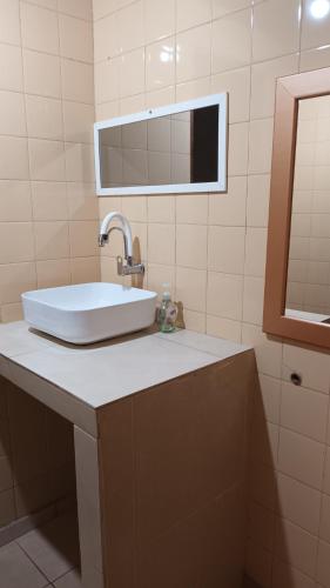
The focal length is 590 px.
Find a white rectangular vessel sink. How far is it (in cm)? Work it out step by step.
Position in the image: (89, 311)
Edges: (24, 313), (155, 308)
Apparent size = √((155 - 24)² + (313 - 308)²) = 131 px
Actual size ≈ 41.0 cm
Distance from the camera = focal length × actual size / apparent size = 590 × 41.0 / 131 = 184.7 cm
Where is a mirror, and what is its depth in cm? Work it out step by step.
Position in the image: (165, 149)
Edges: (95, 165), (226, 135)
Apparent size = √((226 - 95)² + (165 - 135)²) = 134 px
Actual size ≈ 43.7 cm
Distance from the camera = focal length × actual size / apparent size = 590 × 43.7 / 134 = 192.4 cm
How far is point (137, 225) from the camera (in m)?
2.07
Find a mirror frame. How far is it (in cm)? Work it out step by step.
Position in the image: (165, 113)
Edges: (95, 171), (227, 129)
Apparent size = √((227 - 95)² + (171 - 129)²) = 139 px
Actual size ≈ 42.2 cm
Distance from the camera = focal length × actual size / apparent size = 590 × 42.2 / 139 = 179.1 cm
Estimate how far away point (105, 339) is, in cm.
182.2
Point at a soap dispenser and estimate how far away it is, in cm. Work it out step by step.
Position in the image: (167, 312)
Edges: (167, 284), (167, 332)
Apparent size = 332 - 284 = 48 px
Actual size ≈ 15.8 cm
Distance from the camera = focal length × actual size / apparent size = 590 × 15.8 / 48 = 194.2 cm
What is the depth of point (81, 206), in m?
2.19
